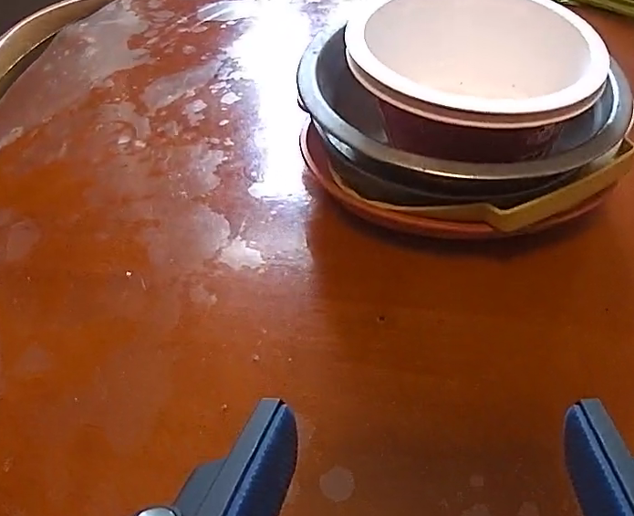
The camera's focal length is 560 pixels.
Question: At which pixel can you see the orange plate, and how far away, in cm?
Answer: (403, 221), 21.7 cm

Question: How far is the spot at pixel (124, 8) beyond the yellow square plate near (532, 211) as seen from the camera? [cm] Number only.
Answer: 31.4

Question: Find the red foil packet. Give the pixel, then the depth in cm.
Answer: Not visible

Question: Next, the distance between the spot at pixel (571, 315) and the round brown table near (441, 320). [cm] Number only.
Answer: 5.5

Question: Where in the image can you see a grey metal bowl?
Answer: (319, 92)

